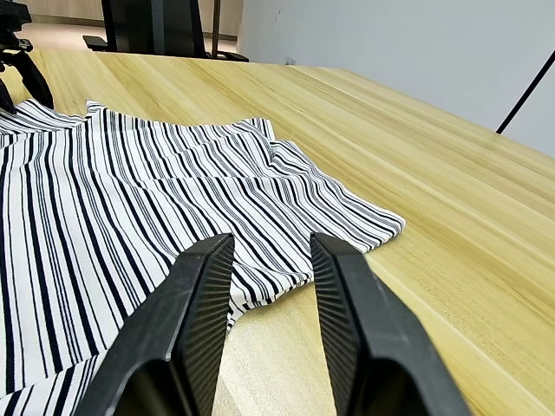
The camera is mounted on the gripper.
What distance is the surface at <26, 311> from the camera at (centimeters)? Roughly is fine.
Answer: 15cm
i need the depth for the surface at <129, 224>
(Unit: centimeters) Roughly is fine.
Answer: 22cm
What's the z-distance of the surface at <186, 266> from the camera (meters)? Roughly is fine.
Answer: 0.07m
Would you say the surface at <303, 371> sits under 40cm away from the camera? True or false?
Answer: true
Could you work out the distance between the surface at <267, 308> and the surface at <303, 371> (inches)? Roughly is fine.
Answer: 2in
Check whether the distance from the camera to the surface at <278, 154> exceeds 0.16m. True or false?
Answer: true
